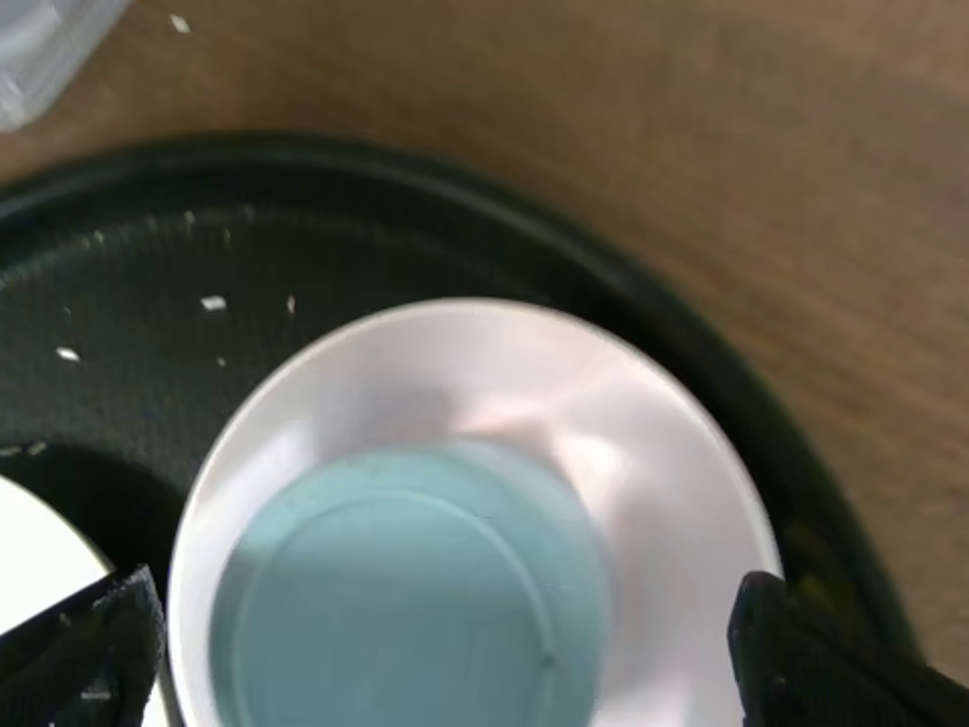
Project the fingertip-to-white plate located at (493, 370) vector onto the approach axis: how long is it? Tell me briefly. 6.1 cm along the approach axis.
In the wrist camera, up or down from the end effector centerline, how far is the white plate located at (493, 370)? Tell me briefly. Approximately 0.8 cm up.
Do we move right or left to line up with the white plate located at (493, 370)? Tell me briefly. Confirmed: right.
